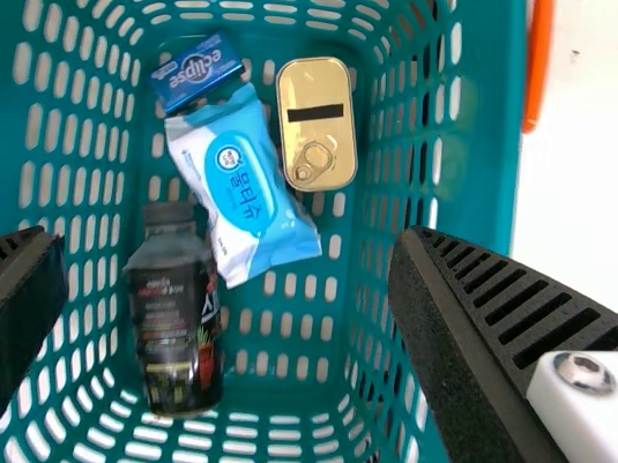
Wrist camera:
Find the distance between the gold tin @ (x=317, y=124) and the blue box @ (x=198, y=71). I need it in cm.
around 10.9 cm
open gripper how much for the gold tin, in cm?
around 5.6 cm
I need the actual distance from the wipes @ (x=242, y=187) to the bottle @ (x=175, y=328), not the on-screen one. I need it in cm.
around 11.5 cm
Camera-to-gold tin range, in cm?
around 34.4 cm
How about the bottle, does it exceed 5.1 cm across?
yes
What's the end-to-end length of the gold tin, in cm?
around 10.0 cm
